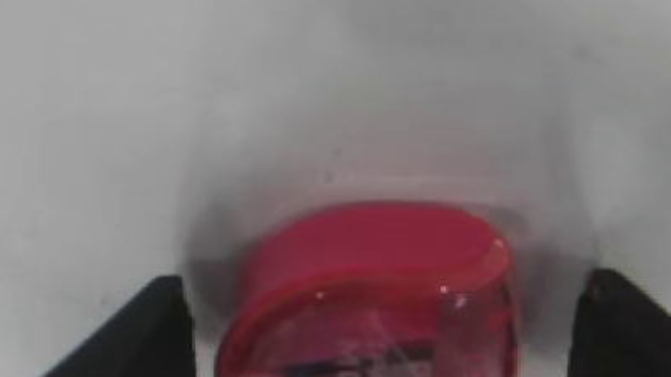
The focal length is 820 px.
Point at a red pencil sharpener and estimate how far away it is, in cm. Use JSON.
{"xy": [369, 357], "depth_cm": 10.7}
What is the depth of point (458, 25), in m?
0.11
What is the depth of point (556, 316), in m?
0.12
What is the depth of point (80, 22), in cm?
10.7
